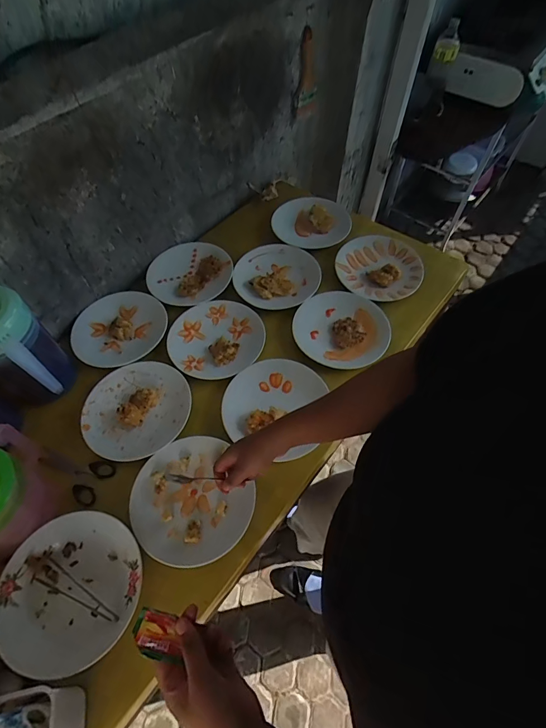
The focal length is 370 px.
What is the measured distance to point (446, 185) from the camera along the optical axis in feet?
6.749

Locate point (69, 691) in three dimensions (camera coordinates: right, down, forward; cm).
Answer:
(-26.7, 43.1, 49.1)

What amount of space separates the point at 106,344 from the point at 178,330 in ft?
0.539

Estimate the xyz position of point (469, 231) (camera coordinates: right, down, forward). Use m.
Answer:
(1.228, -0.828, 2.331)

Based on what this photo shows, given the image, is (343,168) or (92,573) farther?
(343,168)

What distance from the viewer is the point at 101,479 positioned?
668 mm

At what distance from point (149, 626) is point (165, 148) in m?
0.894

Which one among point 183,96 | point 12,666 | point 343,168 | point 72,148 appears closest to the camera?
point 12,666

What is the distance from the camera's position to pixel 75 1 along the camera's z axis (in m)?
0.645

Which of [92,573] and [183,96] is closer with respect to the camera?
[92,573]

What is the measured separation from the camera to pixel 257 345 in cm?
81.1

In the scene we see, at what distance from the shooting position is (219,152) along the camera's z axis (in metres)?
0.990

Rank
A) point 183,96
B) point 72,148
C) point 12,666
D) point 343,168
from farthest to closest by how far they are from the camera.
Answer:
point 343,168 → point 183,96 → point 72,148 → point 12,666

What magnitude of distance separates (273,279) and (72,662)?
30.97 inches

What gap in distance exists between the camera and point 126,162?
0.781 meters

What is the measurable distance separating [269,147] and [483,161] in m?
1.299

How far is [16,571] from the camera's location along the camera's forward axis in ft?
1.846

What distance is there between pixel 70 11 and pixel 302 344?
2.383 ft

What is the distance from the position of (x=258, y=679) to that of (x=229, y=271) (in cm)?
120.3

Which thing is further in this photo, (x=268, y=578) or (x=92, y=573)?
(x=268, y=578)

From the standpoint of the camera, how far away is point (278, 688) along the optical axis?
111.7 cm

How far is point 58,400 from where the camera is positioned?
0.756 meters

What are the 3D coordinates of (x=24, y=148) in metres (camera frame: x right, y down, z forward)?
(-0.410, -0.356, 0.616)
